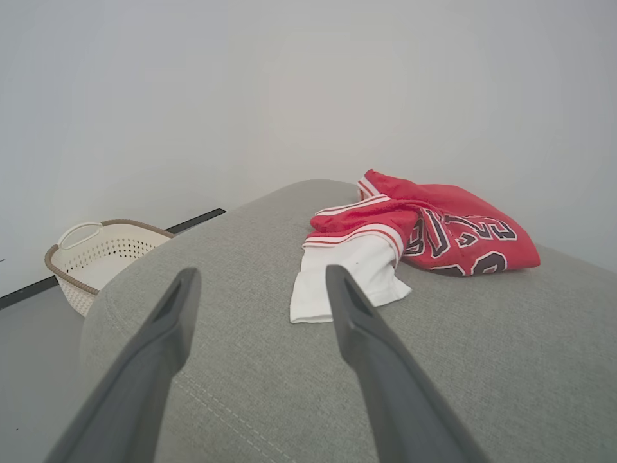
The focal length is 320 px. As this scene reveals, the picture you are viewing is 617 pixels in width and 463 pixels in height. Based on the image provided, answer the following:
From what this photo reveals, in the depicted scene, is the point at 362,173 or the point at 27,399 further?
the point at 362,173

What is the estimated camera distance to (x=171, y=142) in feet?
2.880

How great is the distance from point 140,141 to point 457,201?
77.2 cm

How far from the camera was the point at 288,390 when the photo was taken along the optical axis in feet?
0.823

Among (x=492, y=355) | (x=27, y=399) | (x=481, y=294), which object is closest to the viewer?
(x=492, y=355)

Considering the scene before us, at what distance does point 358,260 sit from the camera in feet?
1.050

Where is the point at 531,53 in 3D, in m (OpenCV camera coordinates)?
(0.395, -0.317, 0.587)

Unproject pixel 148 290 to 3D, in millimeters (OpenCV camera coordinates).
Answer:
(-174, 65, 326)

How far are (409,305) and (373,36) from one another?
60.9 cm

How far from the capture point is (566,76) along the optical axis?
0.578m

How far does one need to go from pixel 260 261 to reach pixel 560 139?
0.609 meters

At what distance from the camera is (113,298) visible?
1.064 feet

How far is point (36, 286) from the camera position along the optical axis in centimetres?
72.9

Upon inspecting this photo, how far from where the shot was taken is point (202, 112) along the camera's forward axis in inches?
36.04

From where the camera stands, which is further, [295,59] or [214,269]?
[295,59]

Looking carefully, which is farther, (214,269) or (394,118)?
(394,118)

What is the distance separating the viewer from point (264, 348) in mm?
275

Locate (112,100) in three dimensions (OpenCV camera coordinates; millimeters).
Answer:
(-472, -317, 695)

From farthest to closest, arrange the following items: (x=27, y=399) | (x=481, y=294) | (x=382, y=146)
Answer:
(x=382, y=146) > (x=27, y=399) > (x=481, y=294)

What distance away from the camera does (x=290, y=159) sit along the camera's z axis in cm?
89.6

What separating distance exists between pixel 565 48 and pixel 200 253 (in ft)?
2.266

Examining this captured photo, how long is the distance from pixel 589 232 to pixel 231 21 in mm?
946

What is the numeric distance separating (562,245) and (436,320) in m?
0.533
